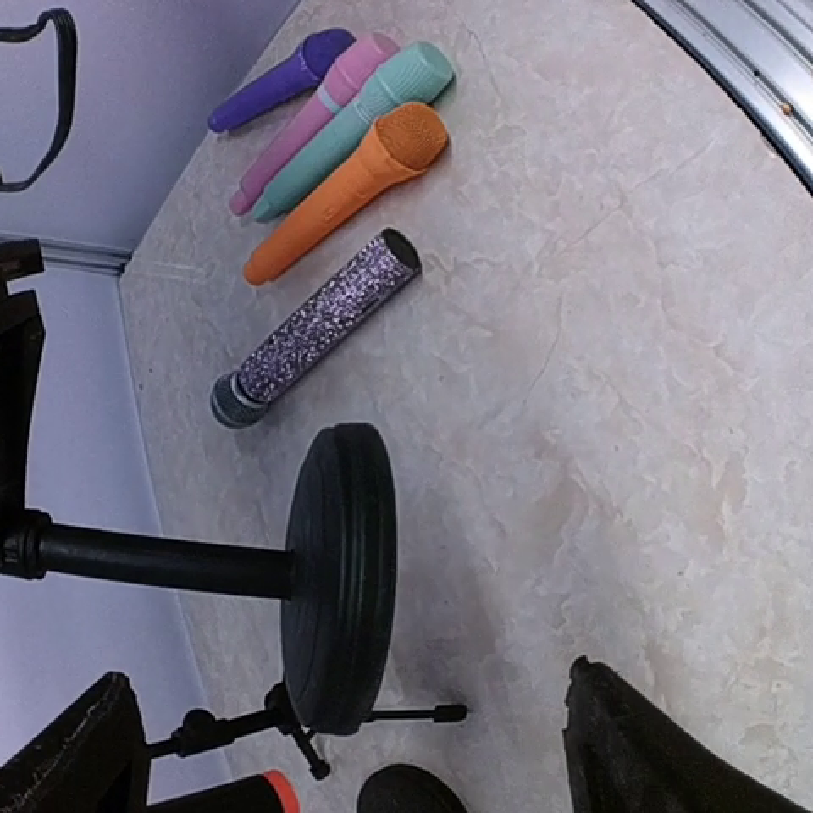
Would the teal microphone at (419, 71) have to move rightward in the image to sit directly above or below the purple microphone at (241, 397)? no
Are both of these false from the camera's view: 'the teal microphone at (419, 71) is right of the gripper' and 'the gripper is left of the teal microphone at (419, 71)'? no
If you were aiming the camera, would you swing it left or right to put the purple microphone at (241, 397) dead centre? left
